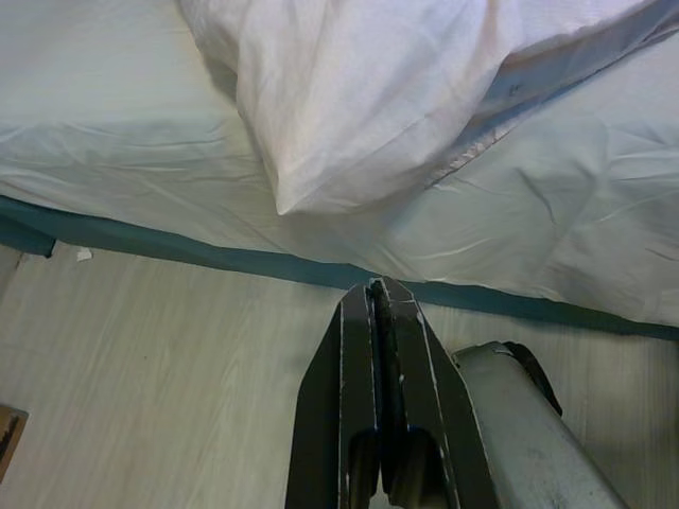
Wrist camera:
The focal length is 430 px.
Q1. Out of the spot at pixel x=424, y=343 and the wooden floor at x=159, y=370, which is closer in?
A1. the spot at pixel x=424, y=343

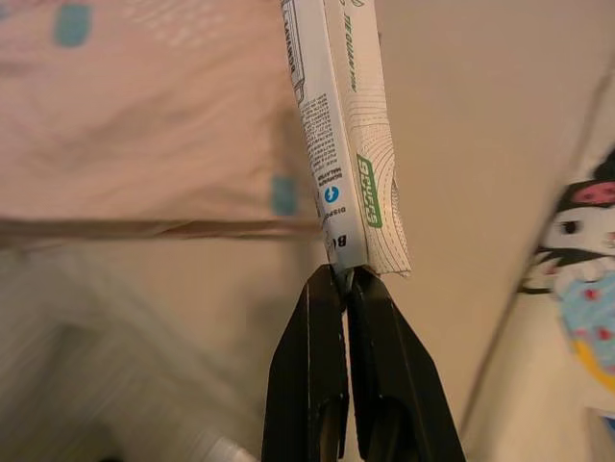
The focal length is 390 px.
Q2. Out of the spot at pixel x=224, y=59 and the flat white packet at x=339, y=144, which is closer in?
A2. the flat white packet at x=339, y=144

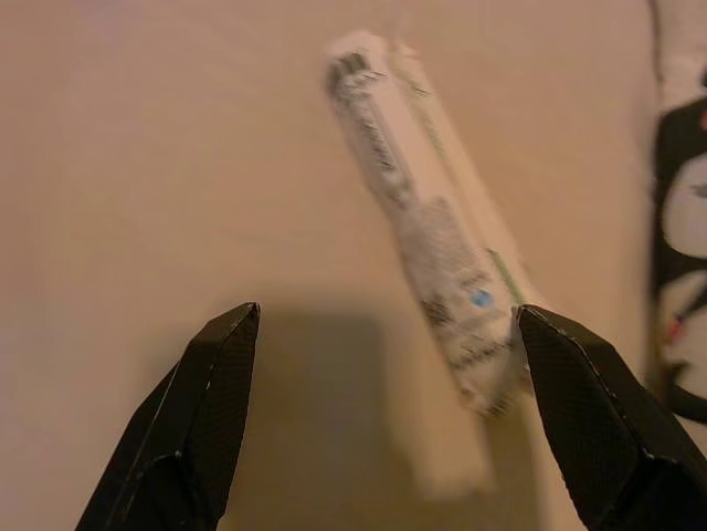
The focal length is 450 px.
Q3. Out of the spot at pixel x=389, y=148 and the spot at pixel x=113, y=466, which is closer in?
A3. the spot at pixel x=113, y=466

